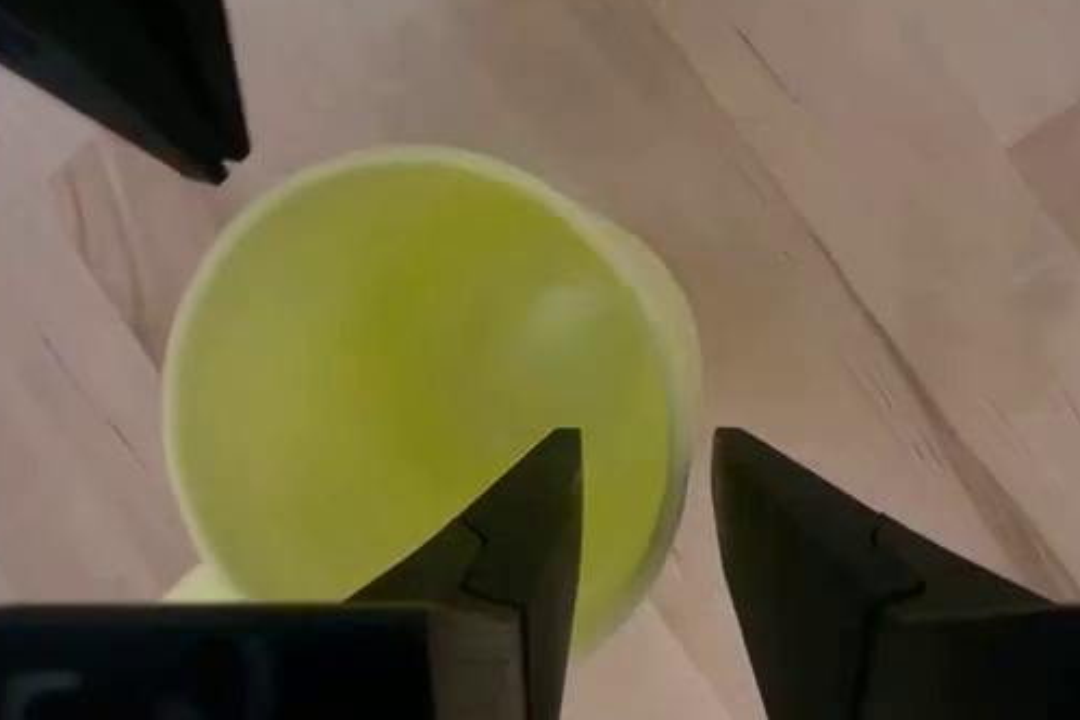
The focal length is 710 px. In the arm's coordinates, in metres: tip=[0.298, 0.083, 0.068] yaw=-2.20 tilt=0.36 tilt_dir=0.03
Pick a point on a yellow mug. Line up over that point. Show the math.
Yellow mug: at (502, 322)
Going straight down, the gripper lands at: (699, 380)
Gap right in the picture ≈ -0.049 m
Gap up in the picture ≈ 0.016 m
Picture right, in the arm's axes = (cos(yaw), sin(yaw)) = (cos(-2.20), sin(-2.20)) = (-0.589, -0.808)
Picture up, in the arm's axes = (-sin(yaw), cos(yaw)) = (0.808, -0.589)
Move = gap right × picture right + gap up × picture up = -0.049 × (-0.589, -0.808) + 0.016 × (0.808, -0.589) = (0.042, 0.030) m
New position = tip + move = (0.298, 0.083) + (0.042, 0.030) = (0.340, 0.113) m
Distance to move = √(0.042² + 0.030²) = 0.052 m
Already lined up (within 0.02 m)? 0.052 ≥ 0.02, so no
